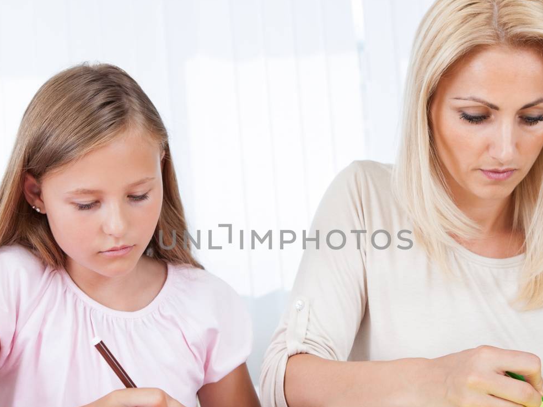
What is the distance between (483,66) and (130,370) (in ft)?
2.19

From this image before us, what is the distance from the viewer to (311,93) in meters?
2.56

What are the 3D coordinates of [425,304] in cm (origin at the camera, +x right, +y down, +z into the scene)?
(23, 15, 116)

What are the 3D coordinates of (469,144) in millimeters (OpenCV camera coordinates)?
(281, -83, 1088)

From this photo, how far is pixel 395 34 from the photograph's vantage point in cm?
264

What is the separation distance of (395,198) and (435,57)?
0.24m

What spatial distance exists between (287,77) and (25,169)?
155 centimetres

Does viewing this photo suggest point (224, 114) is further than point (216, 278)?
Yes

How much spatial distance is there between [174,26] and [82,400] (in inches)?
64.3

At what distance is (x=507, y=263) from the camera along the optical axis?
118cm

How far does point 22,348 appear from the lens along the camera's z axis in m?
1.09

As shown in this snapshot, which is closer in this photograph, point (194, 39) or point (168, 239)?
point (168, 239)

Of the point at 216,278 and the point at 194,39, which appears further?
the point at 194,39

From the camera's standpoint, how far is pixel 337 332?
1.11m

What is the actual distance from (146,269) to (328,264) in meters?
0.30

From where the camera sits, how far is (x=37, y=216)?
116 cm

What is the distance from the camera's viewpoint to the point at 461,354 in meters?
0.84

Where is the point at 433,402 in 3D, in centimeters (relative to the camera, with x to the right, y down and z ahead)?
(18, 22, 82)

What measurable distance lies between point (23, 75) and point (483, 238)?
1689mm

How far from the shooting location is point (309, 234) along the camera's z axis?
121 cm

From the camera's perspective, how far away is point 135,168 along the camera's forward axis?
41.3 inches
